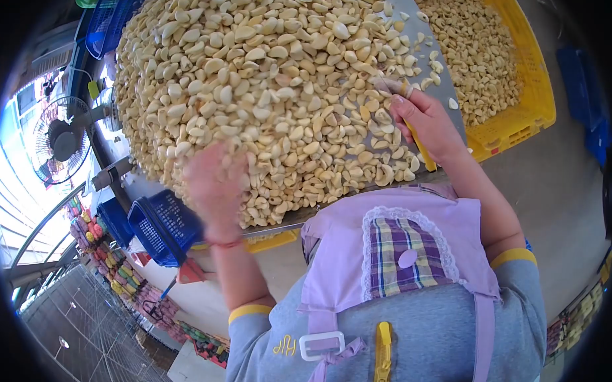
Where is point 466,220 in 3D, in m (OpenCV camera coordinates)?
(0.205, 0.036, 0.199)

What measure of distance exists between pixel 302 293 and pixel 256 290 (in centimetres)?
20.8

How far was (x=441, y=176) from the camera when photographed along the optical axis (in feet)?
1.047

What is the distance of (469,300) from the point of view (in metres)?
0.117

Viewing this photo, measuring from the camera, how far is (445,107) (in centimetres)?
28.4

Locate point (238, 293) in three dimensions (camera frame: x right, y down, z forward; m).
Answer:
(-0.126, 0.190, 0.331)

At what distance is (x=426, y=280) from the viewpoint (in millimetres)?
130

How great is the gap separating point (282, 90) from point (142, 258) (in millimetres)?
2354

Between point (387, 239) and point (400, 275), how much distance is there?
46 millimetres

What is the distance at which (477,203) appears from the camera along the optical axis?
19.1 centimetres

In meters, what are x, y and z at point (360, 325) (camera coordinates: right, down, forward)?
(0.050, 0.124, 0.153)

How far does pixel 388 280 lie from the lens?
150mm

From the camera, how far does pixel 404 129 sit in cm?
25.4

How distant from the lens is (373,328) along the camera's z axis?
15.2 cm

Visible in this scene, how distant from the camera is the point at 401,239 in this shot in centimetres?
18.6
